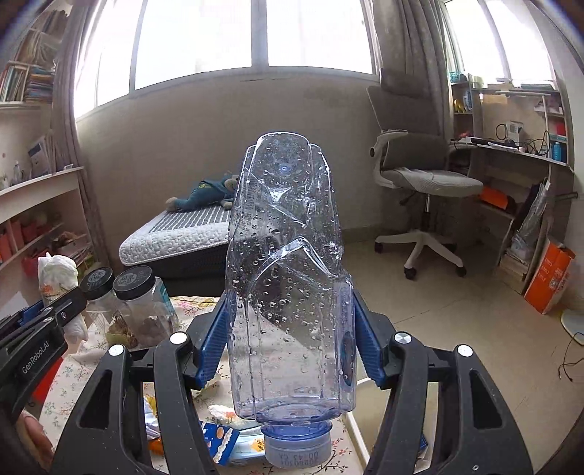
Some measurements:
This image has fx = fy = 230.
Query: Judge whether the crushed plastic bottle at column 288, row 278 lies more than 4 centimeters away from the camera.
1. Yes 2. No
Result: 1
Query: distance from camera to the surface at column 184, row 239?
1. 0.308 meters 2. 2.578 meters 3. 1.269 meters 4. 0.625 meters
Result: 4
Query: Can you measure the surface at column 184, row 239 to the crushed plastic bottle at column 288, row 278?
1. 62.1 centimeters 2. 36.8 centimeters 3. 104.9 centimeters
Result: 1
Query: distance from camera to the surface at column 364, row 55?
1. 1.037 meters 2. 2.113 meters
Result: 1
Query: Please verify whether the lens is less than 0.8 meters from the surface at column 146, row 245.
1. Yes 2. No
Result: 1
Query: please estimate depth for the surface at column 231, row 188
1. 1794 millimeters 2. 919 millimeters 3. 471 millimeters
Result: 2
